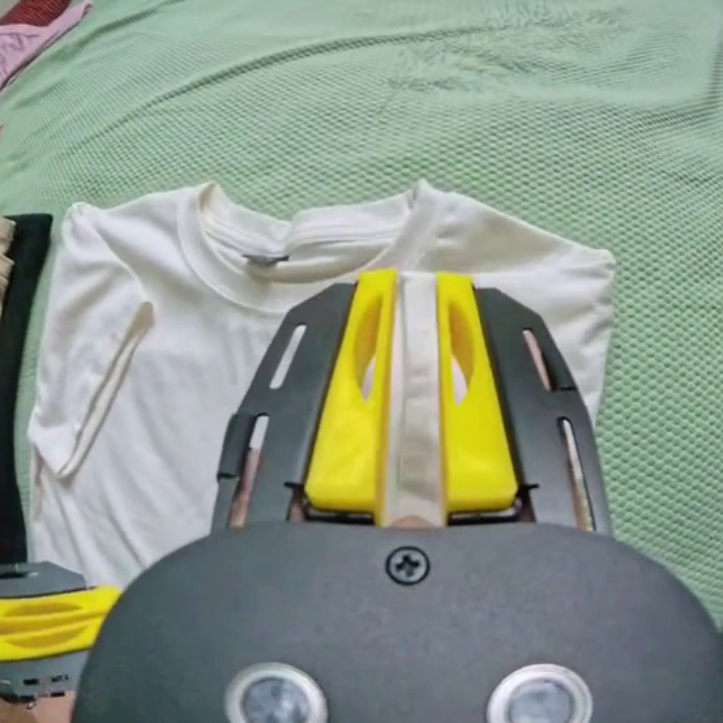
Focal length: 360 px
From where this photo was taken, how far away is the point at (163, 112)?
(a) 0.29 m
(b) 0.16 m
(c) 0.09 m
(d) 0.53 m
a
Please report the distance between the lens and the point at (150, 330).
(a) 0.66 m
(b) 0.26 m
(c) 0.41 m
b
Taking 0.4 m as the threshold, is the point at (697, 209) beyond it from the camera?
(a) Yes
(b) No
b
